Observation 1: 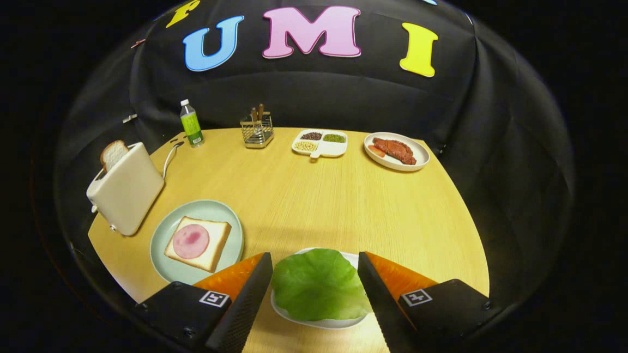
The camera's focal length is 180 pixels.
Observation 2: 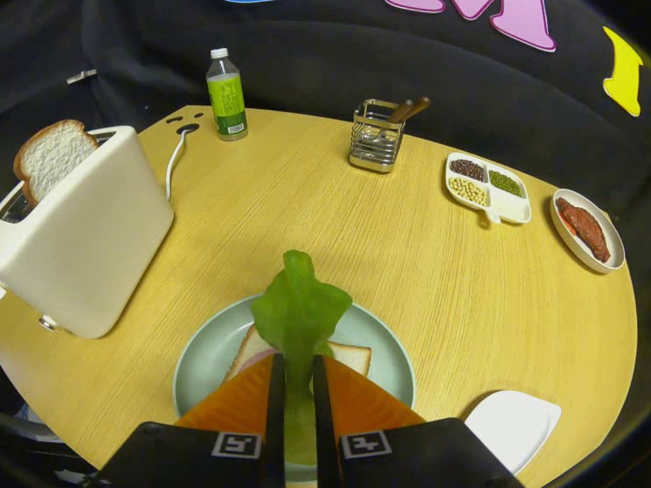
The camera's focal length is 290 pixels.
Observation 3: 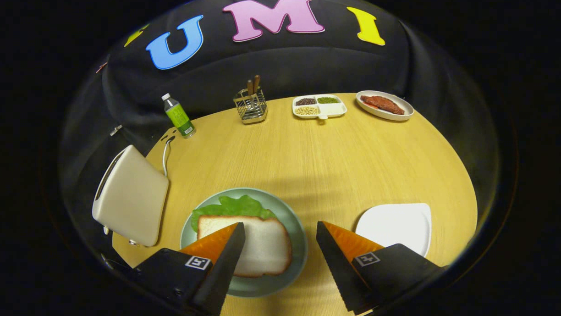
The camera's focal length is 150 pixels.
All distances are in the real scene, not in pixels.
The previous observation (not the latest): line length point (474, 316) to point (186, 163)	530 mm
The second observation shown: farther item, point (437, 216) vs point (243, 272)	Point (437, 216)
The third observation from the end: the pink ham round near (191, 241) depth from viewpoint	231 mm
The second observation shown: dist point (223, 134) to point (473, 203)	471 mm
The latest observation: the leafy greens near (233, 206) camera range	209 mm
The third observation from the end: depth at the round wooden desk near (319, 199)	360 mm
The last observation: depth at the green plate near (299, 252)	147 mm
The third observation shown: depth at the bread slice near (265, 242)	156 mm
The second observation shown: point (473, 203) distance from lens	388 mm
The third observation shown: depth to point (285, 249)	147 mm
